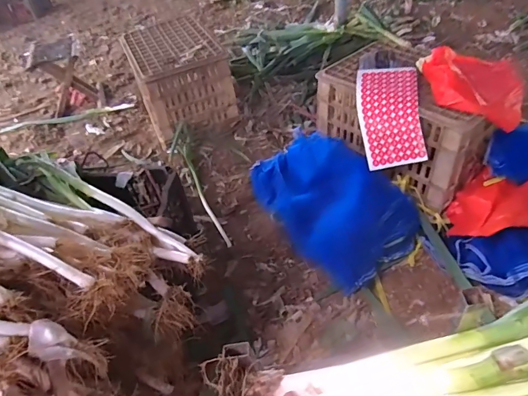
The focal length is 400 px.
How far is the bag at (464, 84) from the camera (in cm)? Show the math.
Edges: (417, 62), (523, 104)
Physical size: about 31.3 cm
Size in the image = sqrt((523 - 417)^2 + (104 - 62)^2) = 114 px
Depth = focal length * physical size / size in the image = 400 * 31.3 / 114 = 109.8 cm
